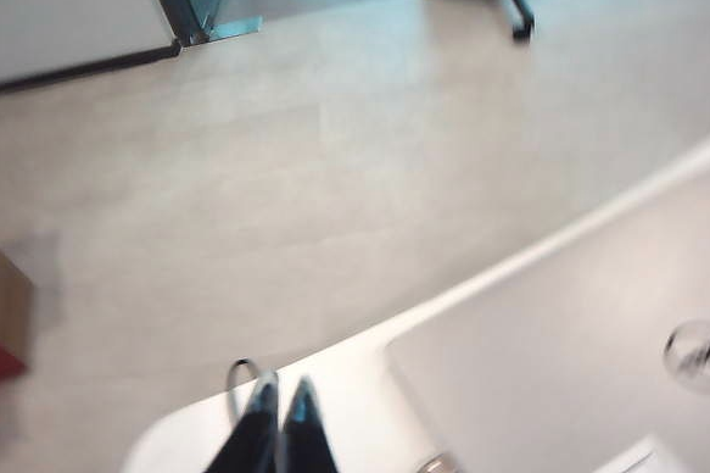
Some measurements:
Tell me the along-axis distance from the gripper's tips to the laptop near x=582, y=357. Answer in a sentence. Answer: Looking down the gripper's axis, the fingertips are behind the laptop near x=582, y=357 by 7.3 in.
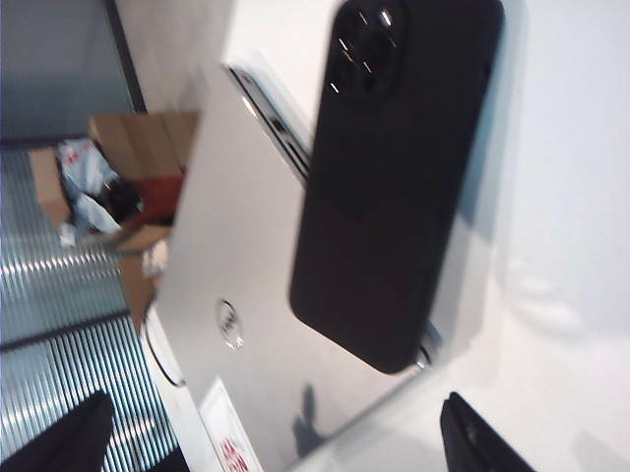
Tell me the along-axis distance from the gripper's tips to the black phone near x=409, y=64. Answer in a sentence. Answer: Looking down the gripper's axis, the fingertips are behind the black phone near x=409, y=64 by 5.1 in.
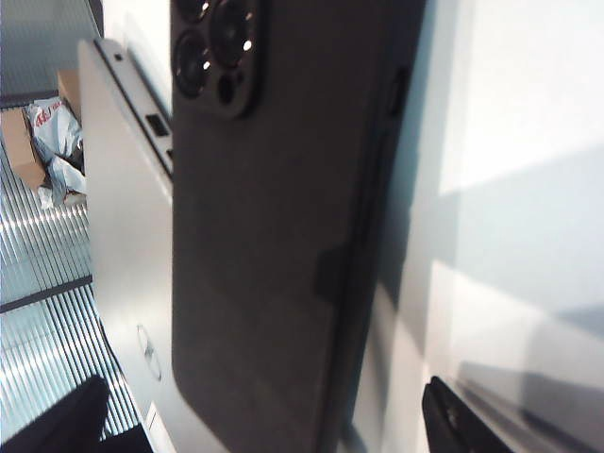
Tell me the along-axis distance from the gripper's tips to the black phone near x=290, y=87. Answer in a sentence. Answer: Looking down the gripper's axis, the fingertips are behind the black phone near x=290, y=87 by 1.6 in.
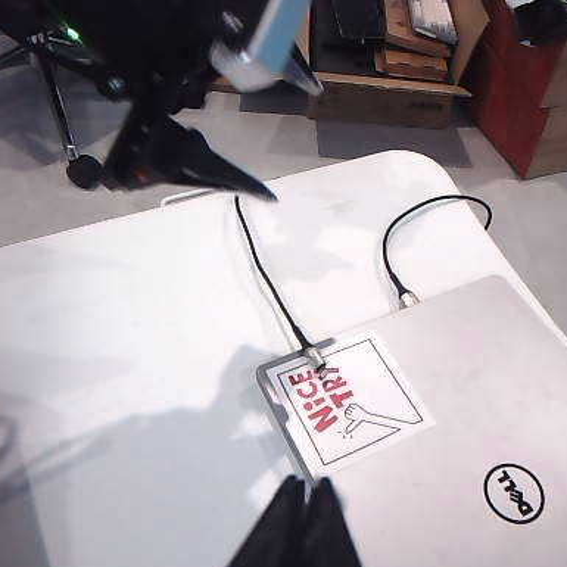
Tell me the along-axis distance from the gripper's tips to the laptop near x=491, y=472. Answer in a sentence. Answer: Looking down the gripper's axis, the fingertips are behind the laptop near x=491, y=472 by 9.6 in.
